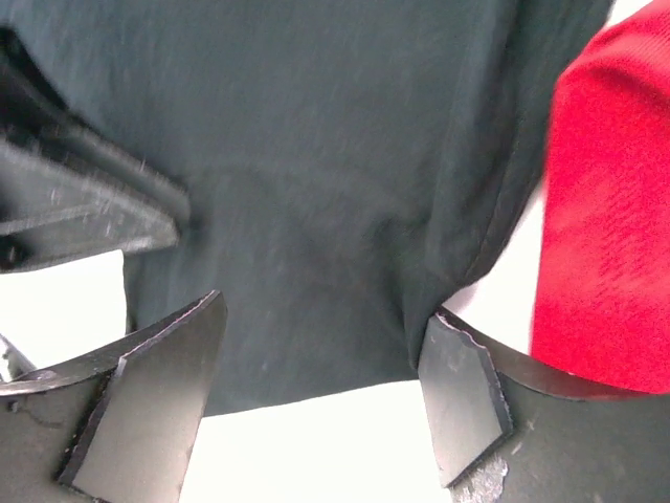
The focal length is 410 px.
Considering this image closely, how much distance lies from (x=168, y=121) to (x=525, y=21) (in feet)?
0.585

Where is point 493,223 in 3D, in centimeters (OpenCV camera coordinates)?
(4.7, -1.0, 12.2)

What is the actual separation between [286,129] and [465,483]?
13.6cm

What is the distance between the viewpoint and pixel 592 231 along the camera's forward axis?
0.106 meters

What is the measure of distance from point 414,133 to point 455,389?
80 millimetres

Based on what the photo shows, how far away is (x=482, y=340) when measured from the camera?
9.9 centimetres

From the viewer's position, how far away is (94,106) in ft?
0.869

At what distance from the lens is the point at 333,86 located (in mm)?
149

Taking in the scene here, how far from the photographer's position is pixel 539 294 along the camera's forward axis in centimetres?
11.7

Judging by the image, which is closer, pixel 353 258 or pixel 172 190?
pixel 353 258

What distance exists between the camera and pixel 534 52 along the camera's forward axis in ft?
0.358

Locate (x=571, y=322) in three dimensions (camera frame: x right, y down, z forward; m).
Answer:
(0.066, 0.018, 0.113)

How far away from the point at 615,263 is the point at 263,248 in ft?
0.435

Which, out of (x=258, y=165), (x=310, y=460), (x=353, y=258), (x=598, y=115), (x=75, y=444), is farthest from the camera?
(x=310, y=460)

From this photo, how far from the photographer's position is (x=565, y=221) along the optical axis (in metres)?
0.110

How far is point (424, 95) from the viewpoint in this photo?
0.130 m

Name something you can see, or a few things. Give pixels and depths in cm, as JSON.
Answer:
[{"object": "black hem", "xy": [315, 126], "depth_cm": 15.6}]

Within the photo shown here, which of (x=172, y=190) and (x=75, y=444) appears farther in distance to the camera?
(x=172, y=190)
